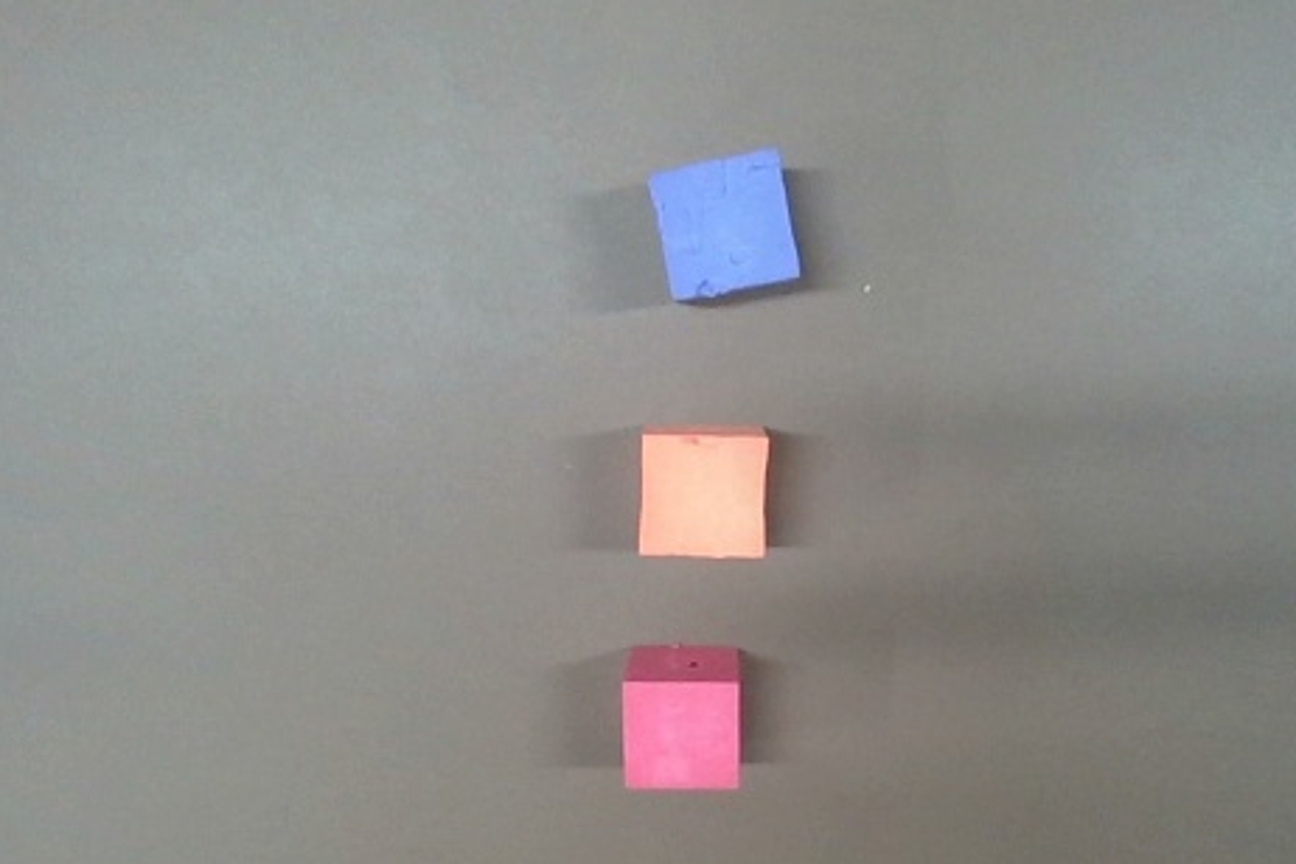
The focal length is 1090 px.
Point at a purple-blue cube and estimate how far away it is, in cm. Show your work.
Location: (725, 208)
Opposite edges: (713, 162), (738, 289)
Size in the image = √((738 - 713)² + (289 - 162)²) = 129 px
True size ≈ 5.8 cm
Distance from the camera = focal length · true size / size in the image = 1090 · 5.8 / 129 = 49.0 cm
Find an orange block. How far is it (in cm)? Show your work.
Location: (699, 472)
Opposite edges: (701, 557), (705, 428)
Size in the image = √((705 - 701)² + (557 - 428)²) = 129 px
True size ≈ 6.4 cm
Distance from the camera = focal length · true size / size in the image = 1090 · 6.4 / 129 = 54.1 cm
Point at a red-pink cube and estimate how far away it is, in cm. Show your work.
Location: (683, 691)
Opposite edges: (681, 646), (681, 786)
Size in the image = 786 - 646 = 140 px
True size ≈ 7.7 cm
Distance from the camera = focal length · true size / size in the image = 1090 · 7.7 / 140 = 60.0 cm
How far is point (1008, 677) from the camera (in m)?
0.62
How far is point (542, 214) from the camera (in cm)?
56.1
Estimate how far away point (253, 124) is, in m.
0.55
